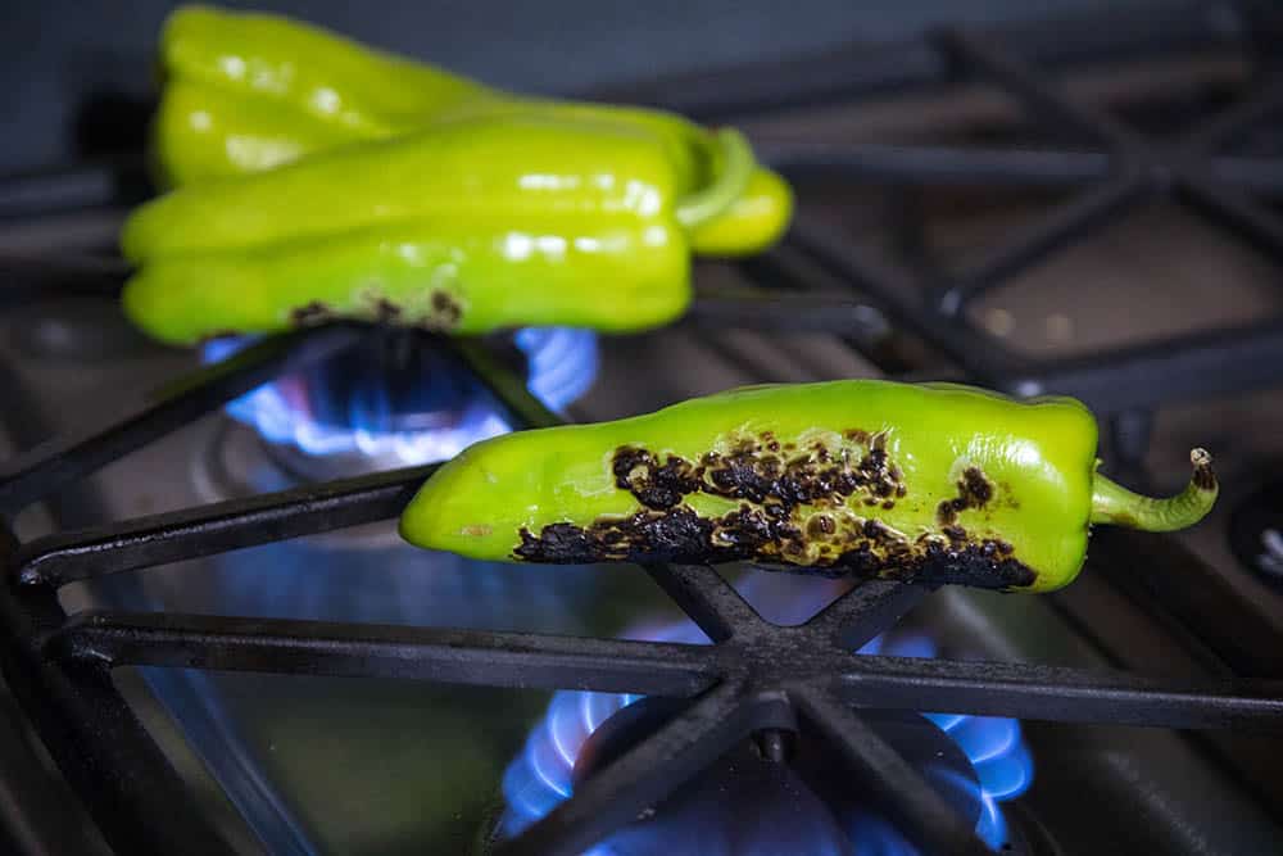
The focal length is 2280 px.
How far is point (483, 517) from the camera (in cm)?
47.2
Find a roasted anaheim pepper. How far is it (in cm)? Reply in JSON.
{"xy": [805, 489], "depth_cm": 46.3}
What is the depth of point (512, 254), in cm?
55.0
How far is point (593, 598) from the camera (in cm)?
51.8
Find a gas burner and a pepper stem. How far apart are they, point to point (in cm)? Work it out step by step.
Gas burner: pixel (382, 408), depth ≈ 56.0 cm
Pepper stem: pixel (1154, 508), depth ≈ 45.4 cm
Difference in the image plane ≈ 16.7 cm
Depth difference = 56.0 - 45.4 = 10.6 cm
Straight-line distance = sqrt(difference in the image plane^2 + depth difference^2) = sqrt(16.7^2 + 10.6^2) = 19.8 cm
